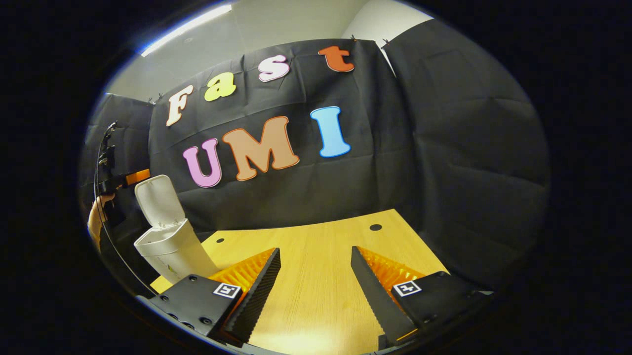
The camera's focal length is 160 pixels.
Which would the camera see as farther away: the wooden table at <316, 246> or the point at <311, 102>? Answer in a sentence. In this photo, of the wooden table at <316, 246> and the point at <311, 102>, the more distant one is the point at <311, 102>.
Which would the camera see as farther away: the point at <250, 217> or the point at <387, 252>? Answer in a sentence. In this photo, of the point at <250, 217> and the point at <387, 252>, the more distant one is the point at <250, 217>.
Which would the camera see as farther away: the point at <205, 214> or the point at <261, 96>? Answer in a sentence. In this photo, of the point at <205, 214> and the point at <261, 96>, the more distant one is the point at <205, 214>.
Distance of the wooden table at <316, 246> relative to the point at <326, 224>? [mm] Answer in a sentence. The estimated distance from the wooden table at <316, 246> to the point at <326, 224> is 227 millimetres.
camera to the point at <415, 178> distance pls
[mm] Answer in a sentence. Measured from the camera, the point at <415, 178> is 880 millimetres away.
